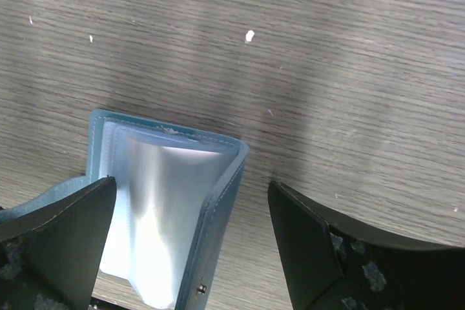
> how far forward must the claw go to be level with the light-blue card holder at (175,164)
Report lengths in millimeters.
7
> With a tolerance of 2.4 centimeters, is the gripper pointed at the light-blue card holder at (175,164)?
Yes
